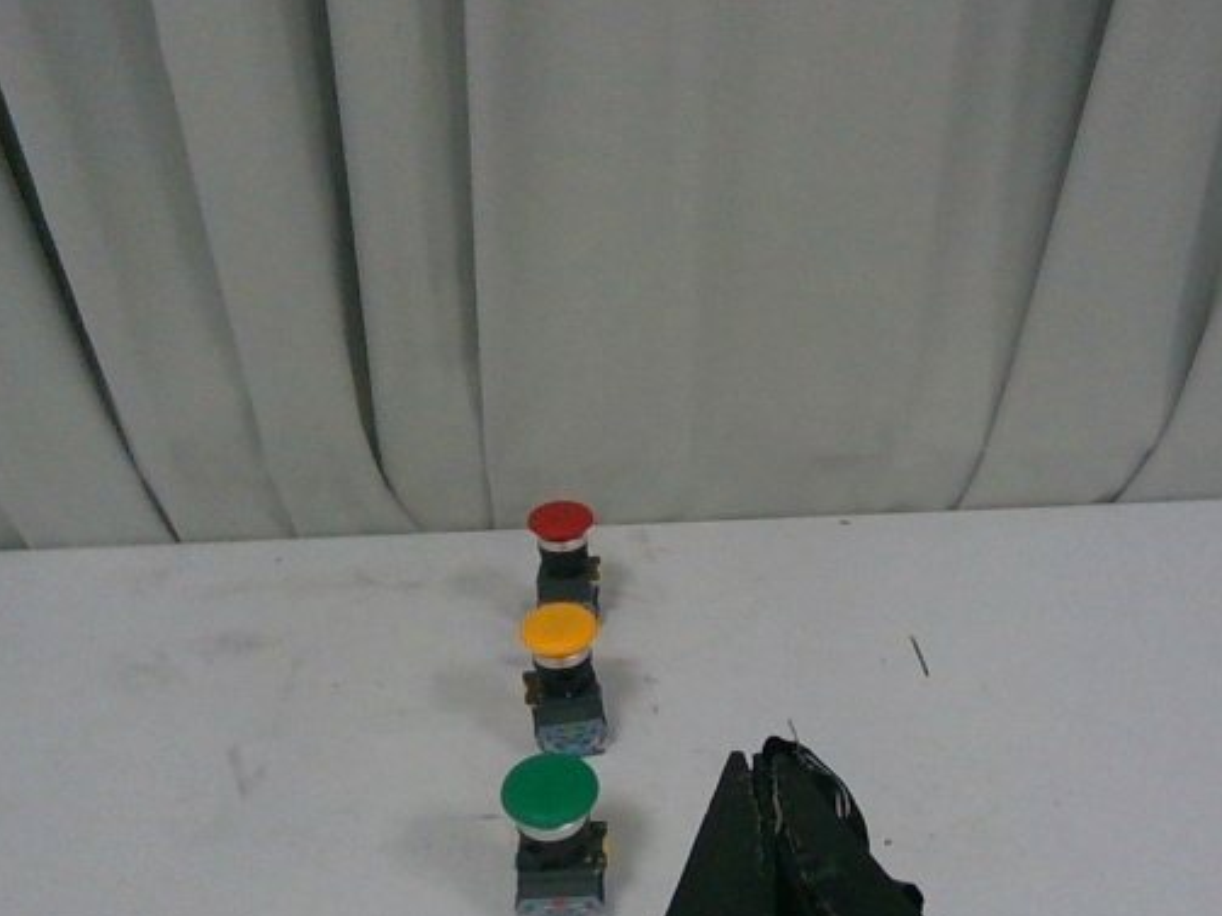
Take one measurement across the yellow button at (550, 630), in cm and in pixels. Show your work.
True span ≈ 3.5 cm
Opposite edges: (523, 630), (596, 630)
Apparent span = 596 - 523 = 73 px
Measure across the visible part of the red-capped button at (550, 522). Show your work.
True span ≈ 3.7 cm
Opposite edges: (528, 522), (591, 522)
Apparent span = 591 - 528 = 63 px
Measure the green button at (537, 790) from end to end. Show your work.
True span ≈ 3.7 cm
Opposite edges: (501, 790), (596, 790)
Apparent span = 596 - 501 = 95 px
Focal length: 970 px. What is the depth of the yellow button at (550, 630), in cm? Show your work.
Depth = focal length * true span / apparent span = 970 * 3.5 / 73 = 46.5 cm
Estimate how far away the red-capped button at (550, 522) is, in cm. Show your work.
Depth = focal length * true span / apparent span = 970 * 3.7 / 63 = 57.0 cm
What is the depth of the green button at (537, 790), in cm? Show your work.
Depth = focal length * true span / apparent span = 970 * 3.7 / 95 = 37.8 cm
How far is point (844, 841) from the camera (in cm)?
8.2
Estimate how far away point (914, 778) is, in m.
0.482
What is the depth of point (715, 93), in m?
0.511
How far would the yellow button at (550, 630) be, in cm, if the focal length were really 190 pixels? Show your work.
Depth = focal length * true span / apparent span = 190 * 3.5 / 73 = 9.1 cm
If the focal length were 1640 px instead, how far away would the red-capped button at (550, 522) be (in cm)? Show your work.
Depth = focal length * true span / apparent span = 1640 * 3.7 / 63 = 96.3 cm
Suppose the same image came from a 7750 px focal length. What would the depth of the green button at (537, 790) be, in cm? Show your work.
Depth = focal length * true span / apparent span = 7750 * 3.7 / 95 = 301.8 cm
